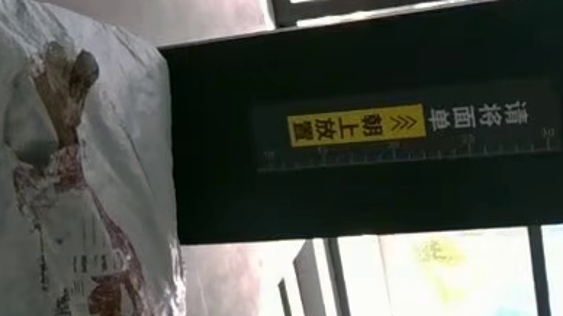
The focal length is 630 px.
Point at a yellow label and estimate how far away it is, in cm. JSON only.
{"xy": [385, 123], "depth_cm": 37.0}
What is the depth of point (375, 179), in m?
0.377
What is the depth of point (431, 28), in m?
0.356
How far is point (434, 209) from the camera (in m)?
0.372
